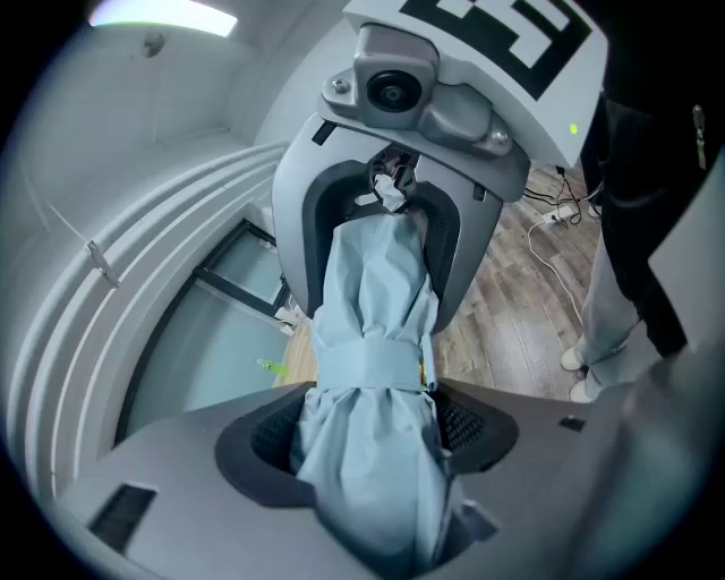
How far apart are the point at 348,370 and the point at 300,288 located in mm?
51

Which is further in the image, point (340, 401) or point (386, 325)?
point (386, 325)

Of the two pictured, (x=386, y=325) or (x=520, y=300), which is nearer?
(x=386, y=325)

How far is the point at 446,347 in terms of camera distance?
3.423 ft

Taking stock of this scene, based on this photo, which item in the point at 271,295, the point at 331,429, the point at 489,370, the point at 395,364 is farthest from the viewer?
the point at 271,295

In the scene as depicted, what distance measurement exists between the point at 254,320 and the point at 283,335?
1.126 feet

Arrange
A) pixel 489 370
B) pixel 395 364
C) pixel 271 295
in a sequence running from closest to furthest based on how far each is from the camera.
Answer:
pixel 395 364 → pixel 489 370 → pixel 271 295

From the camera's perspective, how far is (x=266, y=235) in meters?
1.92

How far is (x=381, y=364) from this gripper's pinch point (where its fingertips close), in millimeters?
32

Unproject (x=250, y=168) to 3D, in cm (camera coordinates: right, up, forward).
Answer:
(-129.5, 140.4, 147.6)

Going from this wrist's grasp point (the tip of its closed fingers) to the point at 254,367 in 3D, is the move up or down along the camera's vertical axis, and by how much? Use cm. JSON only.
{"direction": "down", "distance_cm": 65.3}

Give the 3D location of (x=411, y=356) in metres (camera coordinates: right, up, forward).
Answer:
(0.026, -0.036, 0.089)

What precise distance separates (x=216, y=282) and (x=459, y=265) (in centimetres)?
189.6

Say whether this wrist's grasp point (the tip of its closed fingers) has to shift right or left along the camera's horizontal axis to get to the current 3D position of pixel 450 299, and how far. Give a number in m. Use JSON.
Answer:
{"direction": "right", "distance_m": 0.041}

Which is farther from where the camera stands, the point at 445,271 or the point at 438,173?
the point at 445,271

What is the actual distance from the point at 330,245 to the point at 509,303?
1.17 m

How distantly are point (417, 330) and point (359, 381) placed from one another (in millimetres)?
43

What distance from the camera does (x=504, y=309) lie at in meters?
0.85

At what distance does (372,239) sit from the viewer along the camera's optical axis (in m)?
0.10

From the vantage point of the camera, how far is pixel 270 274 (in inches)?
72.46

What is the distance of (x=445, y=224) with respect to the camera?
7.9cm

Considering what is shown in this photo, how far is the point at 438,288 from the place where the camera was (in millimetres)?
89

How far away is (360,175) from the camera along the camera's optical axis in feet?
0.22

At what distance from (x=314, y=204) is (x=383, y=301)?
6.2cm

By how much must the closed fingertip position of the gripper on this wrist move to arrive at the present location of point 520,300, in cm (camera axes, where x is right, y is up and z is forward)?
(90.7, -0.5, 68.0)

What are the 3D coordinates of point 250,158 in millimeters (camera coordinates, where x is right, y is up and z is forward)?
(-1305, 1533, 1440)

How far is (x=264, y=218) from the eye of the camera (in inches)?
69.72
